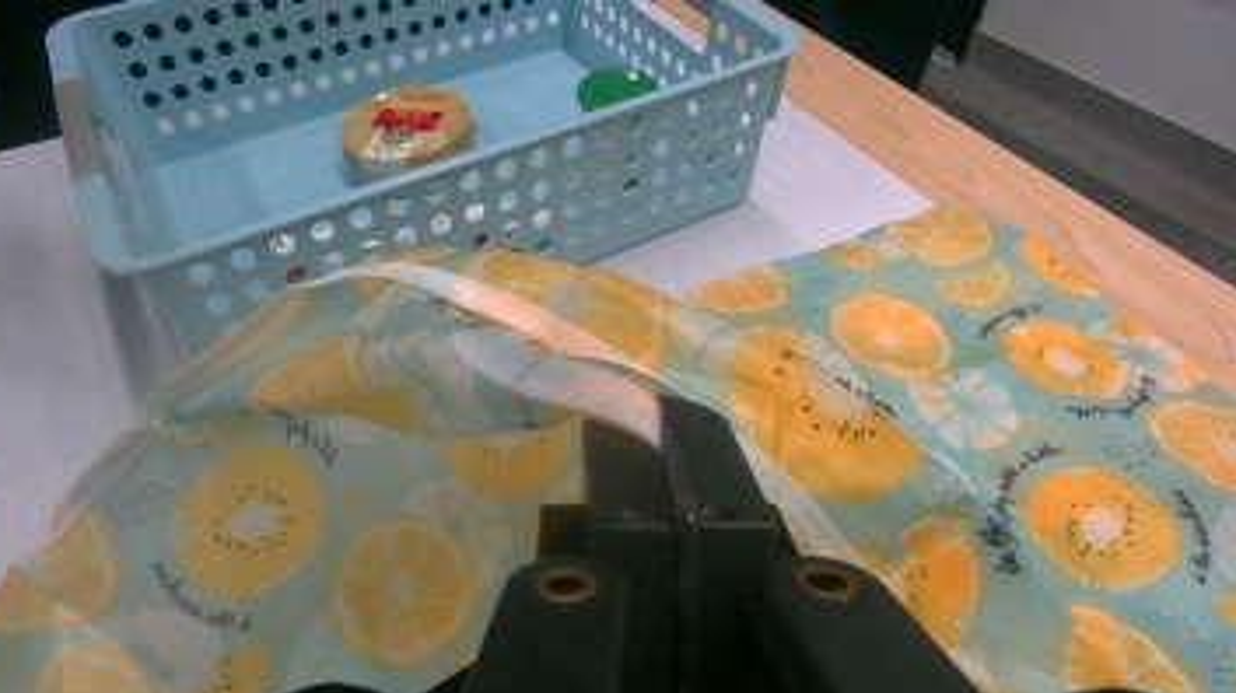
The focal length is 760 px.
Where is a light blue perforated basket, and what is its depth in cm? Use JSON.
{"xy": [208, 89], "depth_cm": 41.5}
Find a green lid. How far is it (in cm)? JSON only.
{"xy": [610, 82], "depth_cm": 35.7}
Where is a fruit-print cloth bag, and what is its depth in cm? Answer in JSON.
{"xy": [996, 449], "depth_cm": 28.6}
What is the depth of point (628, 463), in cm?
9.7
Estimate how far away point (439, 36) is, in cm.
45.2
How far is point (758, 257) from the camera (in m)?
0.361
